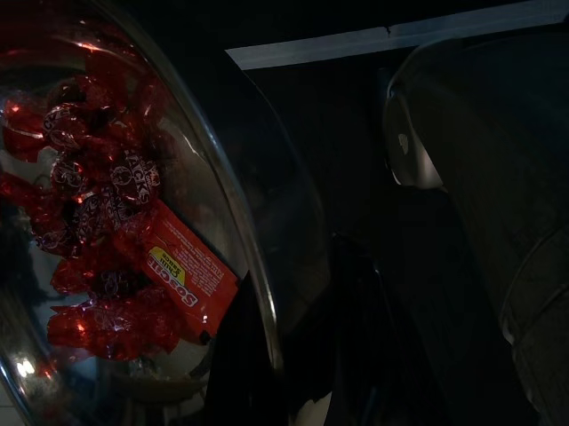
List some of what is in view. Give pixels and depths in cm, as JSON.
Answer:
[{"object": "sweet jar", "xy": [116, 223], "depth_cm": 17.0}]

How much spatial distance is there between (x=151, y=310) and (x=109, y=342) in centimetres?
3.3

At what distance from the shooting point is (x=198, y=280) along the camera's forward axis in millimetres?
164

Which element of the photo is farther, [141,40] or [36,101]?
[36,101]

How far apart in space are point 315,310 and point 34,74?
0.491ft

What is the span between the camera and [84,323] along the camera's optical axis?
0.626ft

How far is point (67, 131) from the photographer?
0.517 ft

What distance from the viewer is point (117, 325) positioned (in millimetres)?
183

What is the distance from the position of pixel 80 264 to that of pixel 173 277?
0.056 m

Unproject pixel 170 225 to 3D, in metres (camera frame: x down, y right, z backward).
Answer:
(0.006, -0.052, -0.161)

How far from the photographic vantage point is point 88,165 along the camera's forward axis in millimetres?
165

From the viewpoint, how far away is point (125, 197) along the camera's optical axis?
16.3 cm

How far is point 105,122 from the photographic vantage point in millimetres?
159

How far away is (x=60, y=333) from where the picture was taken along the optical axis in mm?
188

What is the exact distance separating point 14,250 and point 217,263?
11.4 centimetres

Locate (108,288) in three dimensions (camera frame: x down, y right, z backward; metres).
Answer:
(0.039, -0.091, -0.184)

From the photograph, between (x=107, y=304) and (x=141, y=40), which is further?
(x=107, y=304)
